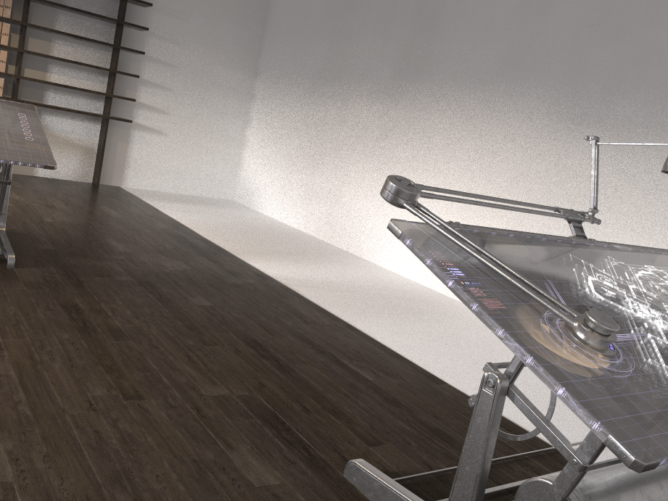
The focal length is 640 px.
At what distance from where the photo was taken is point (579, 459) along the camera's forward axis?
61.4 inches

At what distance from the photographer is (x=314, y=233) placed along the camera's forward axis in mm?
7092

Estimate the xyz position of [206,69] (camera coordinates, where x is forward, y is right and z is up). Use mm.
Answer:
(8021, -1610, 2278)

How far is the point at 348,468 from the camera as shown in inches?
86.3

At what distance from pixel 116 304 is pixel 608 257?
2.46m

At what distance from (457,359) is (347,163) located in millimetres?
3350

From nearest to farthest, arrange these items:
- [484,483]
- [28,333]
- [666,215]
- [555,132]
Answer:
[484,483] → [28,333] → [666,215] → [555,132]

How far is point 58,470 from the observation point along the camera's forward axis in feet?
6.25

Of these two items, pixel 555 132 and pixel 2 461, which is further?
pixel 555 132

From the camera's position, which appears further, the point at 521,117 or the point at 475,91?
the point at 475,91

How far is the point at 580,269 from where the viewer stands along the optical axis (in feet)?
7.05

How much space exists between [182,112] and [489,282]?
272 inches

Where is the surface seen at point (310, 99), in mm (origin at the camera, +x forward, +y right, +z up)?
(7316, -267, 1733)

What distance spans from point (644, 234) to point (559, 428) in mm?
1689

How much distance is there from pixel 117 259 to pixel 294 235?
8.91 feet

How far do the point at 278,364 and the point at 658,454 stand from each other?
6.63ft

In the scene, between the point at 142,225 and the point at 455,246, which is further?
the point at 142,225

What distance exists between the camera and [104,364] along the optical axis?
2.69m

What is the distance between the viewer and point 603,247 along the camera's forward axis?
8.19 feet

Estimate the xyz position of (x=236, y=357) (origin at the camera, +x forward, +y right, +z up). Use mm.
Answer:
(3067, -461, -508)

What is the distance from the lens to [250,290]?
4311 mm

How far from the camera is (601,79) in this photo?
440cm

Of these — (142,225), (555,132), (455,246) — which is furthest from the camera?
(142,225)
